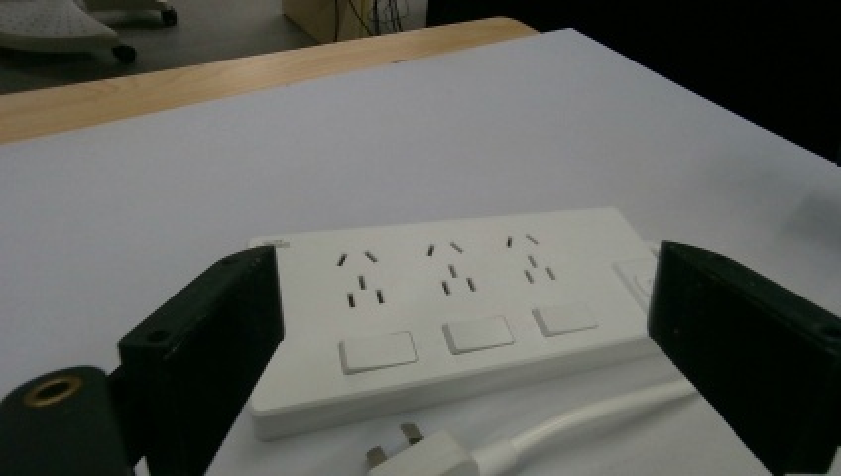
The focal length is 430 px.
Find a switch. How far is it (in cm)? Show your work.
Location: (383, 352)
Edges: (342, 357), (412, 346)
Size in the image = √((412 - 342)² + (357 - 346)²) = 71 px
Actual size ≈ 2.8 cm
Depth = focal length × actual size / size in the image = 430 × 2.8 / 71 = 17.0 cm
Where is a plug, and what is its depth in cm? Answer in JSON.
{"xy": [433, 457], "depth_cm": 13.9}
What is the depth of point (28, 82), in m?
1.336
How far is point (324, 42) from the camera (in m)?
1.797
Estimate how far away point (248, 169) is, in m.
0.271
